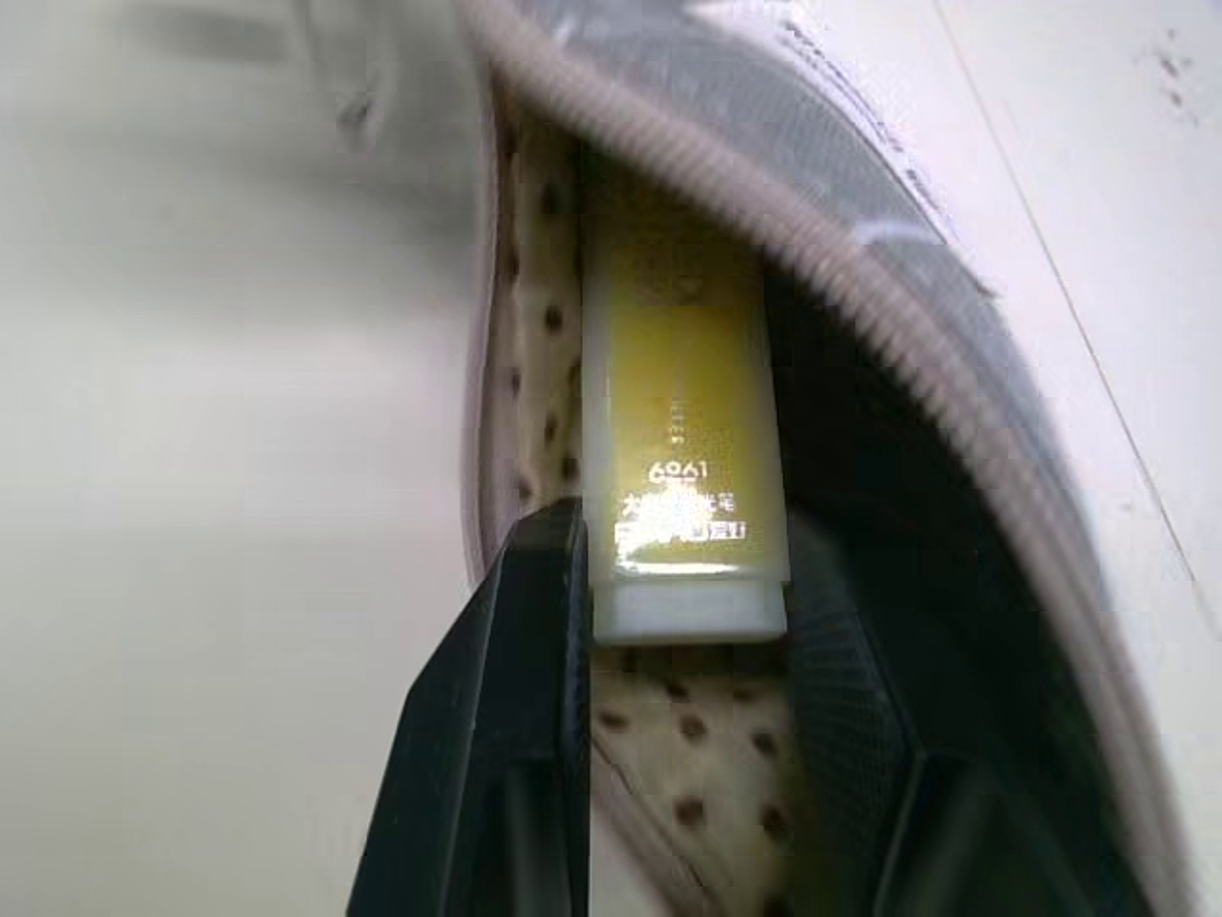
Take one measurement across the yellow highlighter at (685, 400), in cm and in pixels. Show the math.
Actual size ≈ 2.3 cm
Opposite edges: (583, 408), (773, 394)
Apparent size = sqrt((773 - 583)^2 + (408 - 394)^2) = 191 px
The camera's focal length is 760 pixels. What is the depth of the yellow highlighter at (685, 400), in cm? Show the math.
Distance from the camera = focal length * actual size / apparent size = 760 * 2.3 / 191 = 9.2 cm
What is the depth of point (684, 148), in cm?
7.0
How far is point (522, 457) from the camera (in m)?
0.097
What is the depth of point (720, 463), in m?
0.088
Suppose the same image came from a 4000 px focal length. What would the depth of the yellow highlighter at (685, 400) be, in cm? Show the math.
Distance from the camera = focal length * actual size / apparent size = 4000 * 2.3 / 191 = 48.2 cm
